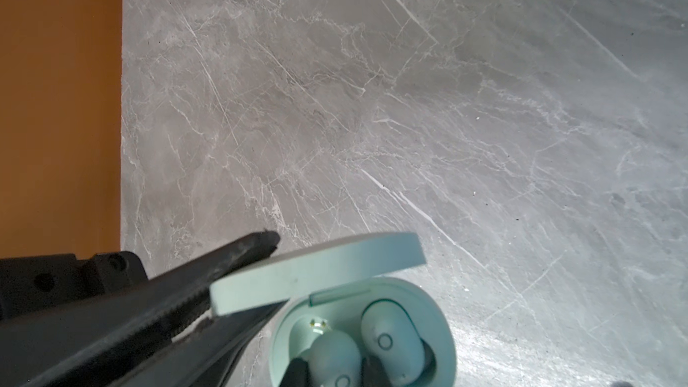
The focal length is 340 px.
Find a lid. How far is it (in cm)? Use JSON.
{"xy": [317, 271], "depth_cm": 7.3}
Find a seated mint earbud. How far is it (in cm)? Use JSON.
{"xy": [389, 343], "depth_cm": 9.1}
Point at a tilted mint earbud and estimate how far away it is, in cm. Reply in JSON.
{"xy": [336, 382], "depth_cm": 8.7}
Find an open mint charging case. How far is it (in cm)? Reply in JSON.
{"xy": [445, 374], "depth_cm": 9.3}
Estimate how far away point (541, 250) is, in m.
0.230
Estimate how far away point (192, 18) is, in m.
0.426
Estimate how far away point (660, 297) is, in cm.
19.9
